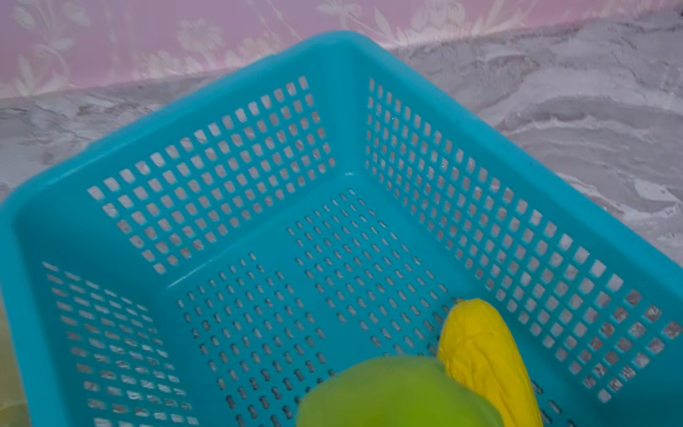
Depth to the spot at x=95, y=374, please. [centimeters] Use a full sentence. From where the picture was taken, the spot at x=95, y=374 is about 22.5 cm away.
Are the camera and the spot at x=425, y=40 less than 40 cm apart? no
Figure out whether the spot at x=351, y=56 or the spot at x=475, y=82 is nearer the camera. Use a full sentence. Looking at the spot at x=475, y=82 and the spot at x=351, y=56, the camera sits closer to the spot at x=351, y=56.
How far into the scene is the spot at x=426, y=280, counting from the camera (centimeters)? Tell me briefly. The depth of the spot at x=426, y=280 is 30.5 cm.
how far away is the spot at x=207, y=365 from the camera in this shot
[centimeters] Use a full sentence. The z-distance from the camera to the spot at x=207, y=365 is 29.9 cm.
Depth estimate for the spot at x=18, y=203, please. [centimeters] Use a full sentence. The z-distance from the camera to the spot at x=18, y=203 is 28.0 cm.
